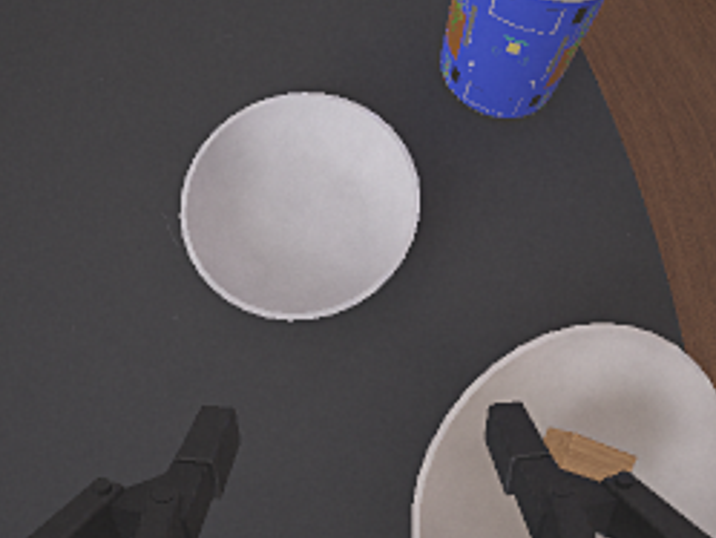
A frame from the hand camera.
the can seen at (x=521, y=4) vs the bowl seen at (x=300, y=205) closest ... can
pixel (x=306, y=398) vs pixel (x=90, y=139) nearer ... pixel (x=306, y=398)
pixel (x=41, y=493)/pixel (x=67, y=12) farther from lens ... pixel (x=67, y=12)
Distance (the can seen at (x=521, y=4), pixel (x=421, y=87)) (cm) ... 10.6
depth at pixel (x=392, y=96) (cm) ... 27.9
depth reading for pixel (x=15, y=507) (cm) ... 22.6
pixel (x=421, y=87) depth value (cm) ... 28.0
pixel (x=41, y=493) / the bowl seen at (x=300, y=205) distance (cm) ... 23.4
